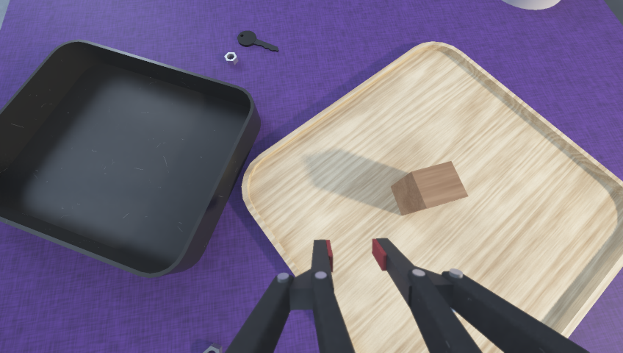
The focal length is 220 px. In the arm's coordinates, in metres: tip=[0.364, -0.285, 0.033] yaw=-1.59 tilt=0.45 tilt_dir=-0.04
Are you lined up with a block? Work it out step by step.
Block: pixel (428, 188)
Spot straight below the gripper: (335, 245)
Gap right in the image ≈ 0.069 m
Gap up in the image ≈ 0.041 m
Image right, in the arm's axes = (cos(yaw), sin(yaw)) = (cos(-1.59), sin(-1.59)) = (-0.019, -1.000)
Image up, in the arm's axes = (-sin(yaw), cos(yaw)) = (1.000, -0.019)
Move = gap right × image right + gap up × image up = 0.069 × (-0.019, -1.000) + 0.041 × (1.000, -0.019) = (0.040, -0.070) m
Target = tip + move = (0.364, -0.285) + (0.040, -0.070) = (0.404, -0.355) m
Length of the move = √(0.040² + (-0.070)²) = 0.081 m
Lined up (within 0.02 m)? 0.081 ≥ 0.02, so no
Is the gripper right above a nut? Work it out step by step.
Nut: pixel (231, 56)
Spot straight below the gripper: (335, 245)
Gap right in the image ≈ -0.114 m
Gap up in the image ≈ 0.222 m
Image right, in the arm's axes = (cos(yaw), sin(yaw)) = (cos(-1.59), sin(-1.59)) = (-0.019, -1.000)
Image up, in the arm's axes = (-sin(yaw), cos(yaw)) = (1.000, -0.019)
Move = gap right × image right + gap up × image up = -0.114 × (-0.019, -1.000) + 0.222 × (1.000, -0.019) = (0.224, 0.110) m
Target = tip + move = (0.364, -0.285) + (0.224, 0.110) = (0.588, -0.175) m
Length of the move = √(0.224² + 0.110²) = 0.250 m
Lined up (within 0.02 m)? 0.250 ≥ 0.02, so no
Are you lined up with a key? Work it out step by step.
Key: pixel (252, 40)
Spot straight below the gripper: (335, 245)
Gap right in the image ≈ -0.090 m
Gap up in the image ≈ 0.246 m
Image right, in the arm's axes = (cos(yaw), sin(yaw)) = (cos(-1.59), sin(-1.59)) = (-0.019, -1.000)
Image up, in the arm's axes = (-sin(yaw), cos(yaw)) = (1.000, -0.019)
Move = gap right × image right + gap up × image up = -0.090 × (-0.019, -1.000) + 0.246 × (1.000, -0.019) = (0.248, 0.085) m
Target = tip + move = (0.364, -0.285) + (0.248, 0.085) = (0.612, -0.200) m
Length of the move = √(0.248² + 0.085²) = 0.262 m
Lined up (within 0.02 m)? 0.262 ≥ 0.02, so no
